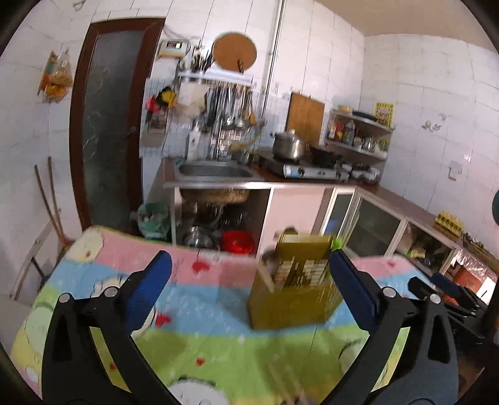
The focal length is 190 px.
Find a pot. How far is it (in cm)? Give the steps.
Pixel: (288, 146)
Edges: (273, 142), (305, 147)
Apparent span = √((305 - 273)² + (147 - 142)²) = 32 px
True span ≈ 23.6 cm
Distance = focal length · true span / apparent span = 190 · 23.6 / 32 = 140.1 cm
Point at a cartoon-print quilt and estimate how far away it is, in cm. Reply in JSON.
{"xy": [196, 338], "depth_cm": 24.8}
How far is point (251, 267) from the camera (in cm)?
43.6
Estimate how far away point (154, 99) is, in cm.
108.9
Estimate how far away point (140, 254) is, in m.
0.393
